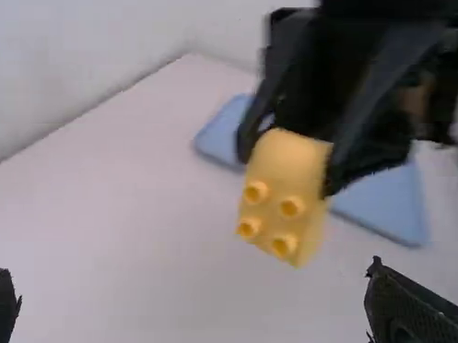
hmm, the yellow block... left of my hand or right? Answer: Should be right.
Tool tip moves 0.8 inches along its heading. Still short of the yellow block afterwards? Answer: yes
